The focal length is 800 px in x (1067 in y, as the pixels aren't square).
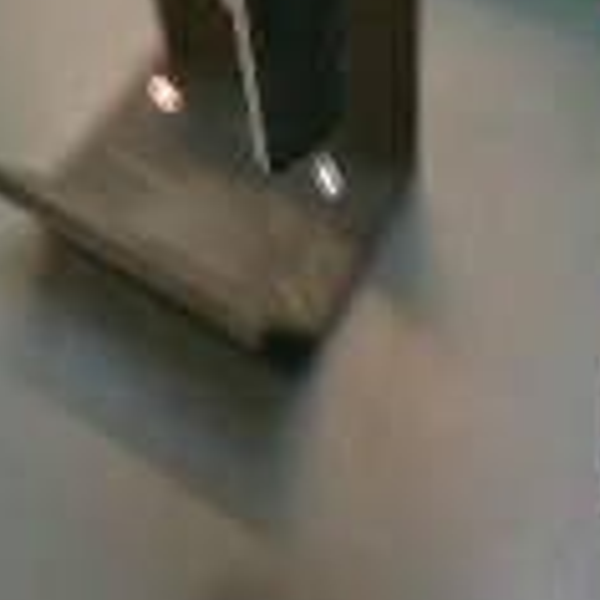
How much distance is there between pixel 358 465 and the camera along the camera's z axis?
25.2 centimetres

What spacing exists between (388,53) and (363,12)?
0.013 metres

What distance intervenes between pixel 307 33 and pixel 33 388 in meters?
0.157

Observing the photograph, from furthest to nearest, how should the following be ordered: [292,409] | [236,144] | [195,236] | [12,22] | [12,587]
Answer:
[12,22], [236,144], [195,236], [292,409], [12,587]

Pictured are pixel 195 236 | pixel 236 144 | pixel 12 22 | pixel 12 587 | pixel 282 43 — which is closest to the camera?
pixel 282 43

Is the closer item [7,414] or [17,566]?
[17,566]

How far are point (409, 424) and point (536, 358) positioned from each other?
48 mm

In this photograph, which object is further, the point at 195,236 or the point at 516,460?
the point at 195,236

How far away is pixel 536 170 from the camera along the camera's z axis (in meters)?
0.311

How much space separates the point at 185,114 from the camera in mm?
334

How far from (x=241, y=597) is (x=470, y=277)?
0.393 ft

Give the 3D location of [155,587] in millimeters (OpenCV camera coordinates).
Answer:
(-43, 64, 239)

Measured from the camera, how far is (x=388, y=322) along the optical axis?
0.917ft

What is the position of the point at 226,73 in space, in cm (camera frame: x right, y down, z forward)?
(-2.9, -6.8, 34.4)

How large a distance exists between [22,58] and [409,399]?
215 mm

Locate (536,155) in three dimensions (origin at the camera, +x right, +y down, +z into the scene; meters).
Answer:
(0.094, -0.044, 0.315)

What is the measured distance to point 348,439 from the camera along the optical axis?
0.257m

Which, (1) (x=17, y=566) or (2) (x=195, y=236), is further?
(2) (x=195, y=236)

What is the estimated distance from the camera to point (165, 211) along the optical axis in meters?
0.308

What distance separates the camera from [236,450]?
0.260m

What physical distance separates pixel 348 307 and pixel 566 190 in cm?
9.5

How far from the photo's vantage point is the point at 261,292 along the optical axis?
0.283 m

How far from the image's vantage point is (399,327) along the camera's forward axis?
0.278m
